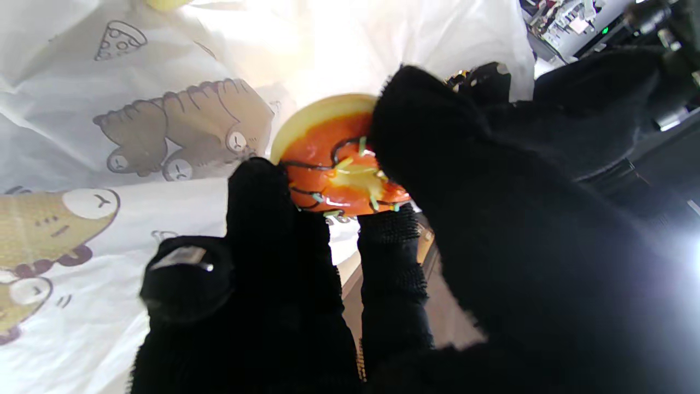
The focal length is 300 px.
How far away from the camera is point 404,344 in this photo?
112mm

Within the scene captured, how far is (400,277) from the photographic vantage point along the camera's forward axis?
122 mm

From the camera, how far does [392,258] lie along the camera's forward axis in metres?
0.12

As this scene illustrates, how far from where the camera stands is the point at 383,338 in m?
0.11

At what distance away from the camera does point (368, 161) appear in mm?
103

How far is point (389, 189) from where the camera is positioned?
4.36 inches

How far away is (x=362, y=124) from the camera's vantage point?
0.315 feet
